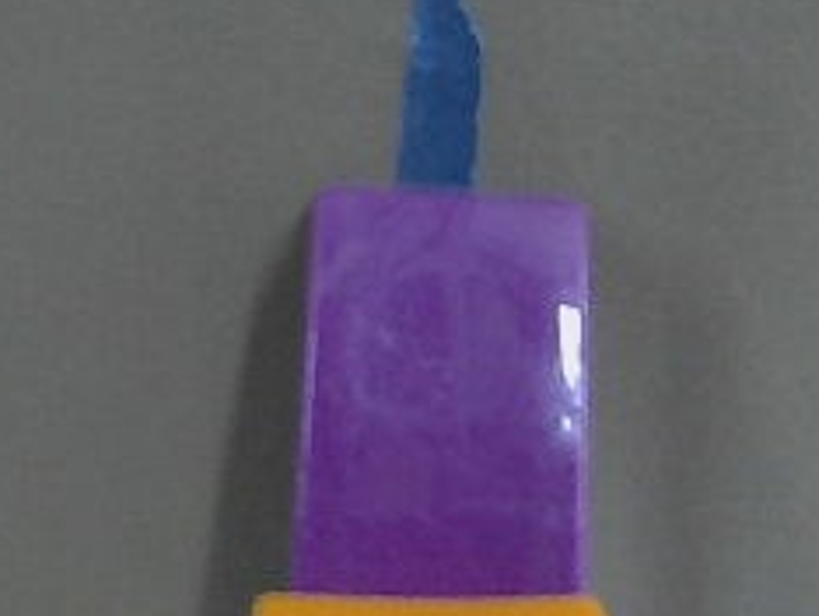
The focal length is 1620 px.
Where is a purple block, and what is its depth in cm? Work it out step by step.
Pixel: (442, 470)
Edges: (306, 393), (586, 393)
Apparent size = 586 - 306 = 280 px
True size: about 3.1 cm
Depth = focal length * true size / apparent size = 1620 * 3.1 / 280 = 17.9 cm
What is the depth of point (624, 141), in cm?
20.2
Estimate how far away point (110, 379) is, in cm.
20.6
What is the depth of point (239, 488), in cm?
20.5
